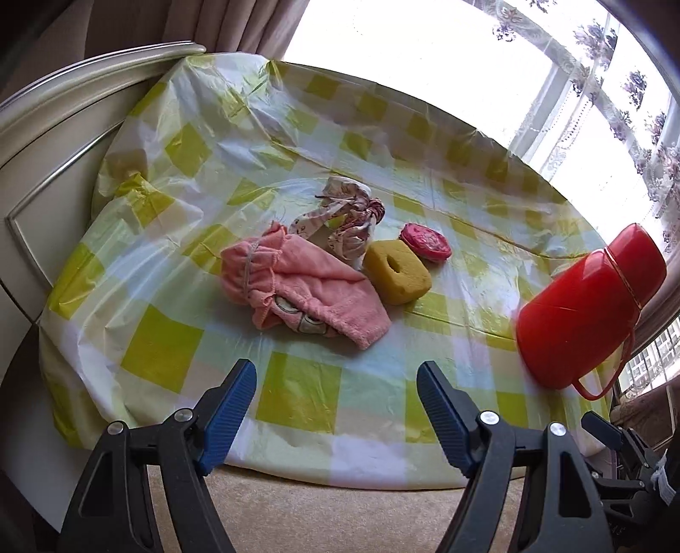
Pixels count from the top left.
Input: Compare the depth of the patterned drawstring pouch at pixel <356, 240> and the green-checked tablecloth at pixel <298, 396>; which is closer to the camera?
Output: the green-checked tablecloth
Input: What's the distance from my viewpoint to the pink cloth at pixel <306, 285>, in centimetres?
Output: 21.8 cm
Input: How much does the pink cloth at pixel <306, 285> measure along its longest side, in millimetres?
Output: 142 mm
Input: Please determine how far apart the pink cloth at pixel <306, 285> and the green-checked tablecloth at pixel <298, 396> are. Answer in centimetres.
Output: 9.0 cm
